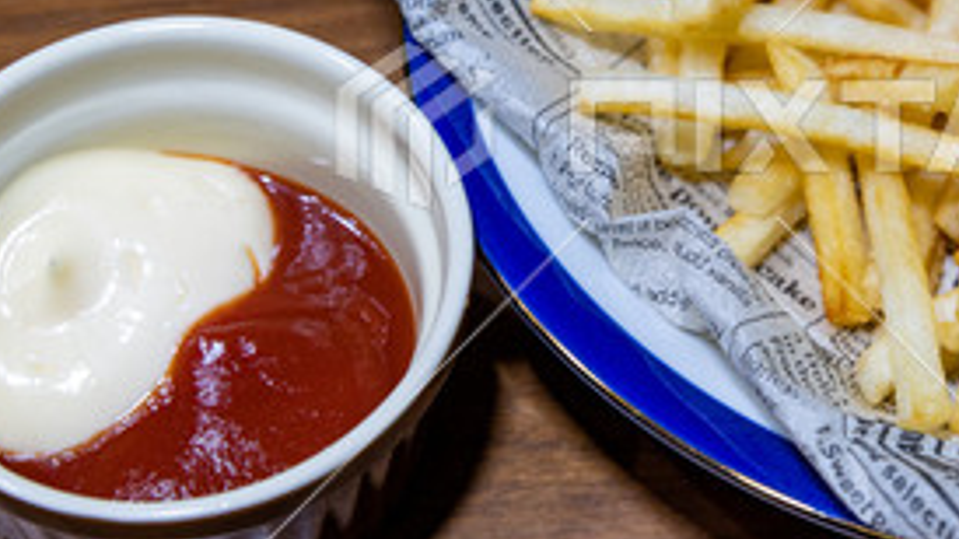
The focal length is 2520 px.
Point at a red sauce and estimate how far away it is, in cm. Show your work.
Pixel: (260, 369)
Opposite edges: (92, 495), (390, 257)
Apparent size = √((390 - 92)² + (495 - 257)²) = 381 px
Real size ≈ 5.2 cm
Depth = focal length · real size / apparent size = 2520 · 5.2 / 381 = 34.4 cm
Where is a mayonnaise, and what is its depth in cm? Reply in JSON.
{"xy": [96, 288], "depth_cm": 34.1}
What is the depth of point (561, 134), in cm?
37.3
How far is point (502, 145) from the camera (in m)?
0.378
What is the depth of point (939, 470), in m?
0.349
